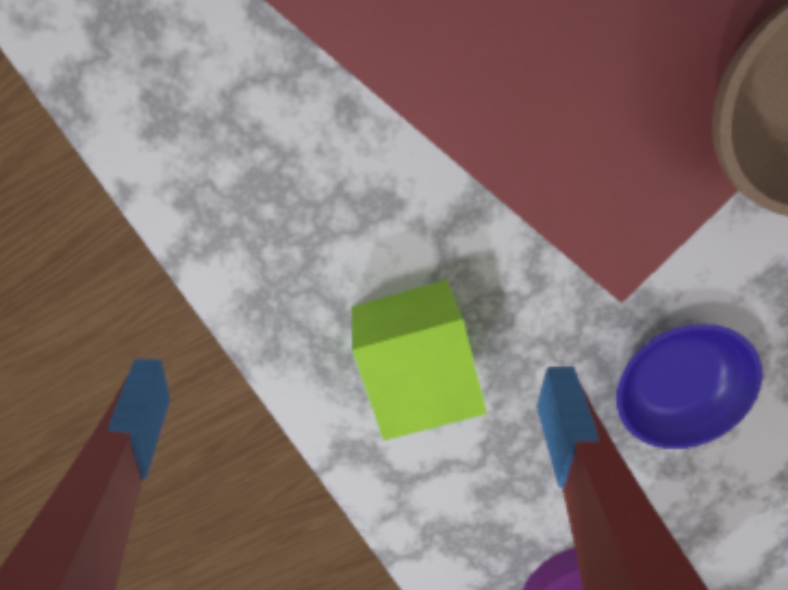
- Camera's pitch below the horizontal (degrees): 68
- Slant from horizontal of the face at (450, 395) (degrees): 0
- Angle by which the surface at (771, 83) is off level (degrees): 0
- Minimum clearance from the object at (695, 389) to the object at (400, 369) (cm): 8
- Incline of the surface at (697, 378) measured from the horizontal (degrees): 0
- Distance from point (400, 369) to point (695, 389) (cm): 18
